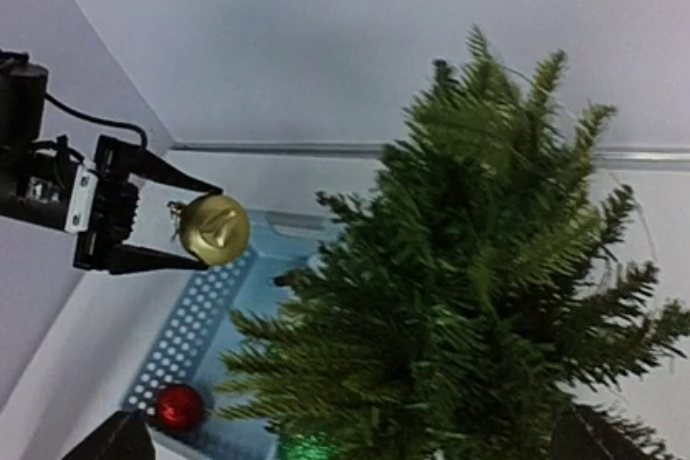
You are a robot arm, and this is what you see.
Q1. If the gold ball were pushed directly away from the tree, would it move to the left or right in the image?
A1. left

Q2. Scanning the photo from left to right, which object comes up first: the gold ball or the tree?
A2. the gold ball

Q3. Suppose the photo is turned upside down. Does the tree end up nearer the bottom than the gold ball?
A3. no

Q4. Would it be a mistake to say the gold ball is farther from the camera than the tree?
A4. no

